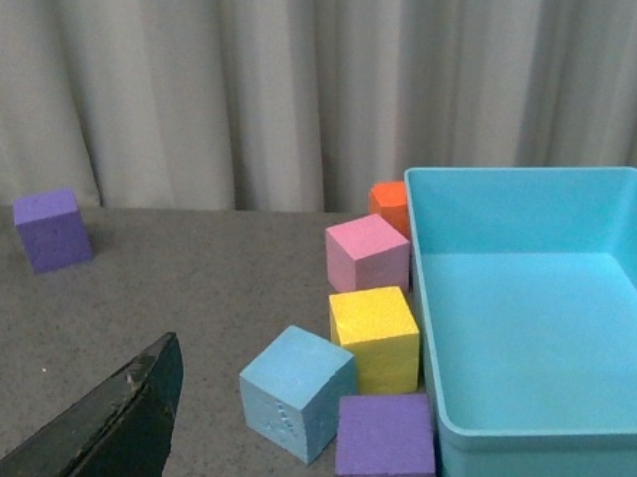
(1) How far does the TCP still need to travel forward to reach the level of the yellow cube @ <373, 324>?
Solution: 26.6cm.
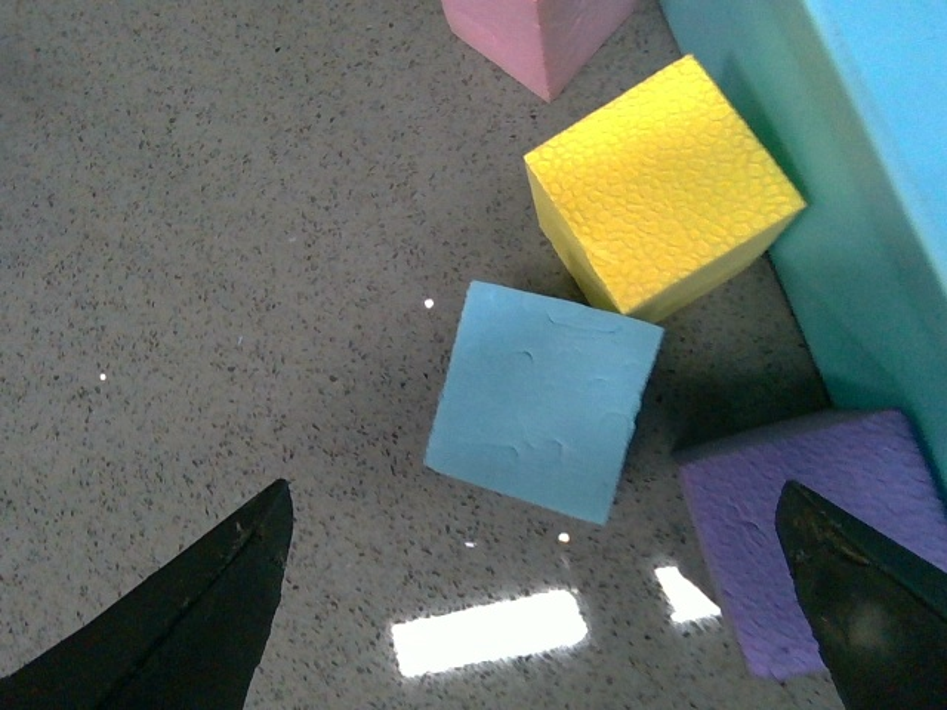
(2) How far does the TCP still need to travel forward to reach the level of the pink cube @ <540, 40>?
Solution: 15.7cm.
